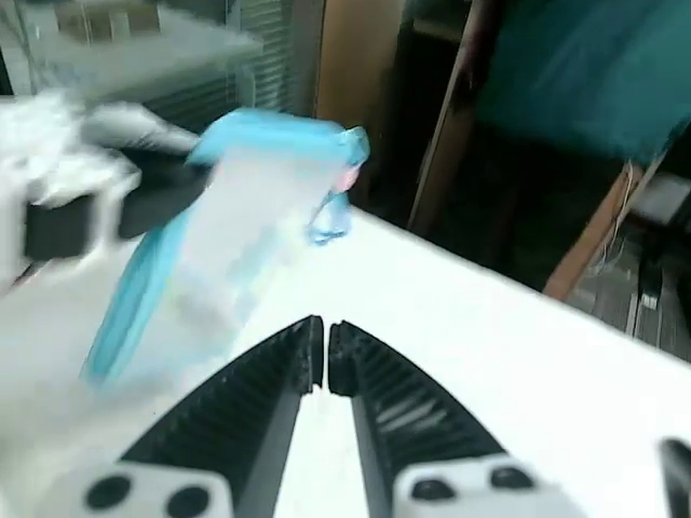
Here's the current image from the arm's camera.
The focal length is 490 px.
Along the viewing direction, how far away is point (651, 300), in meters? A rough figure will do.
1.81m.
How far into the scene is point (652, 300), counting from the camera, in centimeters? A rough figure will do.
181cm.
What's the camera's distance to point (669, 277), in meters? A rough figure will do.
1.92m.
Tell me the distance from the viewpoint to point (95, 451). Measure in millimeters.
374mm.
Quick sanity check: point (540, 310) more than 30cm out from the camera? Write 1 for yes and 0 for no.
1
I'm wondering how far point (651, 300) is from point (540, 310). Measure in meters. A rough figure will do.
1.54m.
